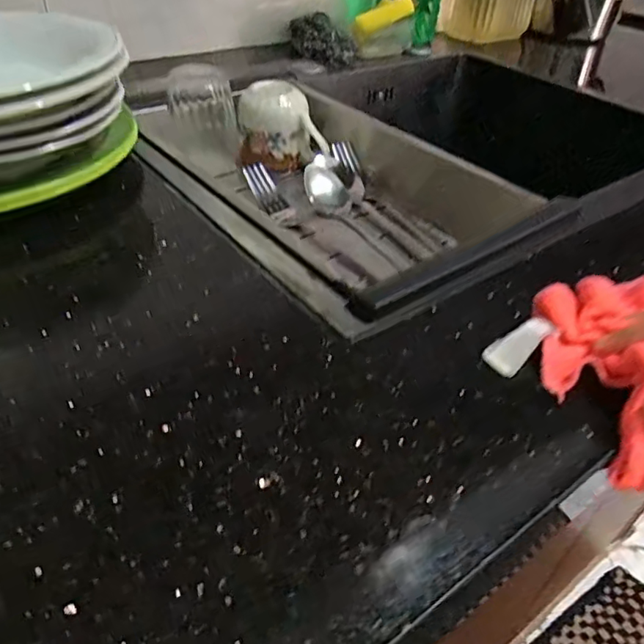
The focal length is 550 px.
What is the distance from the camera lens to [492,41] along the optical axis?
80.4 centimetres

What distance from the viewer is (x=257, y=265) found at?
0.34m

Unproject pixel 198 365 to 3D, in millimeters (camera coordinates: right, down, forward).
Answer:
(-61, 22, 273)

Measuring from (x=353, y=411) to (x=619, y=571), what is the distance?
111.4cm

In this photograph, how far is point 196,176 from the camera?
0.41 meters

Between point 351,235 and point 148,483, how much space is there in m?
0.28

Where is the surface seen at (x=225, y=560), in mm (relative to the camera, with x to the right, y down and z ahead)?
(-35, 86, 200)

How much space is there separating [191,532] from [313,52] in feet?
2.00

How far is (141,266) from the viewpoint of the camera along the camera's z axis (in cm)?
33.4

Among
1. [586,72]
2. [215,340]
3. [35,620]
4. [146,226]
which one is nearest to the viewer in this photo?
[35,620]

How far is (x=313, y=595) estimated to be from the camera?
0.633ft

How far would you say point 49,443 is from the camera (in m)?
0.23

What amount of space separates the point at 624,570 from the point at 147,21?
4.080ft

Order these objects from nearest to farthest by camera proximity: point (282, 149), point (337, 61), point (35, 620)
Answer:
point (35, 620) < point (282, 149) < point (337, 61)

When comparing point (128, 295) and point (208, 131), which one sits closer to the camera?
point (128, 295)

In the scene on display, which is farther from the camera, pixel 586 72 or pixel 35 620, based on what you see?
pixel 586 72

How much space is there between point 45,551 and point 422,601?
0.14 metres

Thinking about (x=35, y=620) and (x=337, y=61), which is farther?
(x=337, y=61)

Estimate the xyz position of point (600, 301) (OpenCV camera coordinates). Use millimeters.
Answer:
(151, -11, 301)

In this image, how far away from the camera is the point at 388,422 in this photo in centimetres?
25.3

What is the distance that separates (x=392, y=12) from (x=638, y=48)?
739 mm

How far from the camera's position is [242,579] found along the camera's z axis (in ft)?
0.64

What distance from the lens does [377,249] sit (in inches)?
17.41
